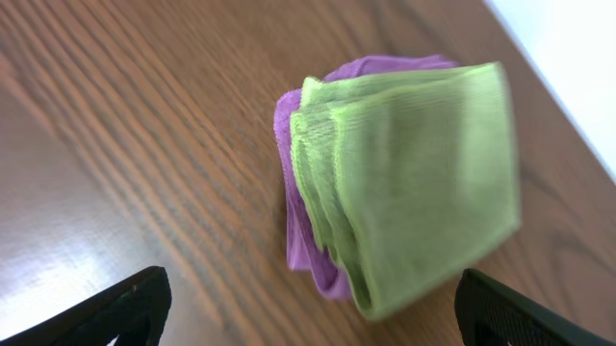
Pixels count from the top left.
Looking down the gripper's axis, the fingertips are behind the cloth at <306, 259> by 8.7 centimetres.
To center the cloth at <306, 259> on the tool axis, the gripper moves 0.2 centimetres left and 6.6 centimetres down.
